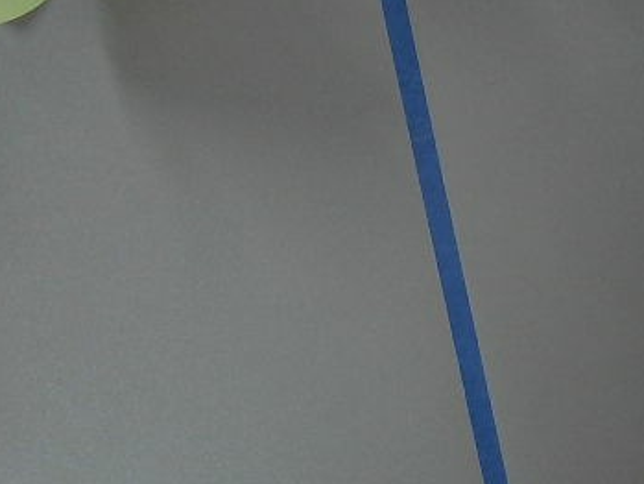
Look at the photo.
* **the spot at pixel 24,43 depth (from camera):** 35.4 centimetres
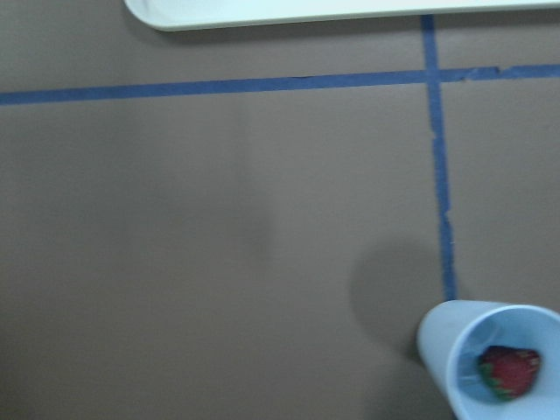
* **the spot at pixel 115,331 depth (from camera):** 33.4 centimetres
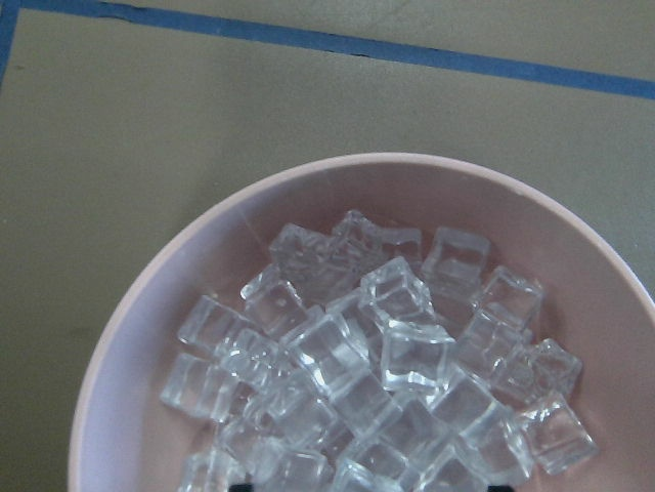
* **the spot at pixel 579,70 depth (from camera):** 26.0 centimetres
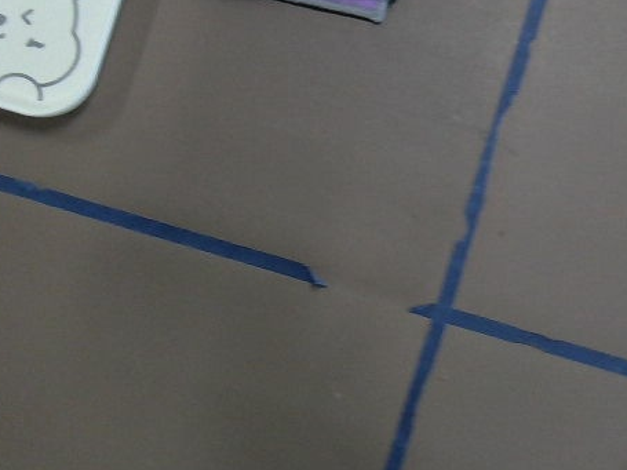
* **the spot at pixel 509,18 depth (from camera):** 39.0 centimetres
